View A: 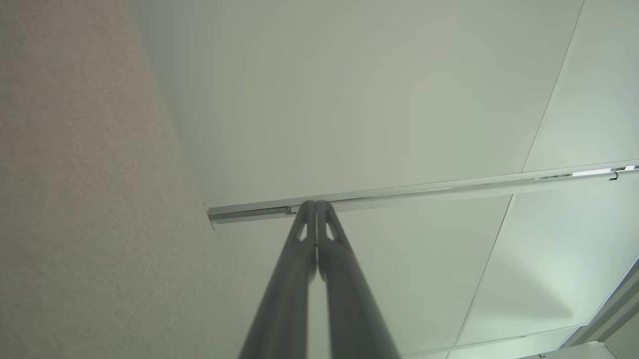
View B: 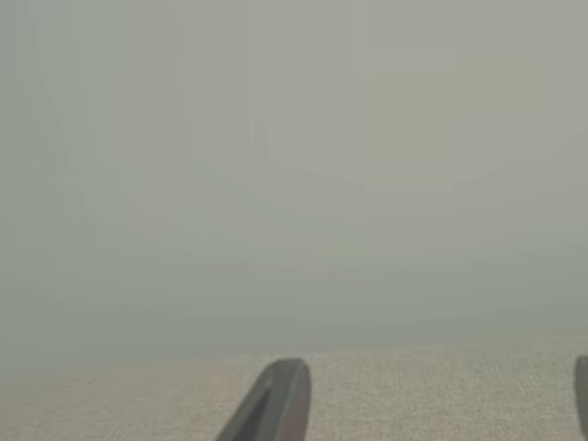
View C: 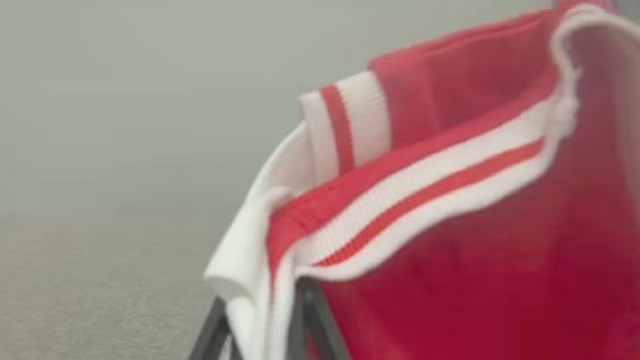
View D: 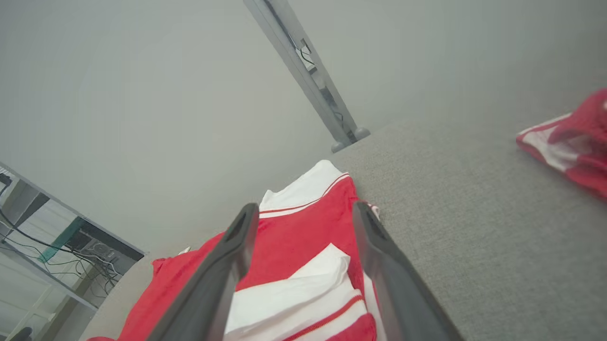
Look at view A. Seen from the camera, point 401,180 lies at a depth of 29.9 in.
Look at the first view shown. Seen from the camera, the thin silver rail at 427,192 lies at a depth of 30.7 in.
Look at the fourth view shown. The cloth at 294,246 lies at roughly 9.7 in from the camera.
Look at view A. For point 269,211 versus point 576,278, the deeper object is point 576,278.
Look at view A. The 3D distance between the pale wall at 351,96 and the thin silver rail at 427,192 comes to 15.4 in.
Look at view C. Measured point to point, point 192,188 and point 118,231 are 12.5 in apart.
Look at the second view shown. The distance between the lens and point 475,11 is 25.0 in.
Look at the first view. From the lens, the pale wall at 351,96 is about 24.8 in away.
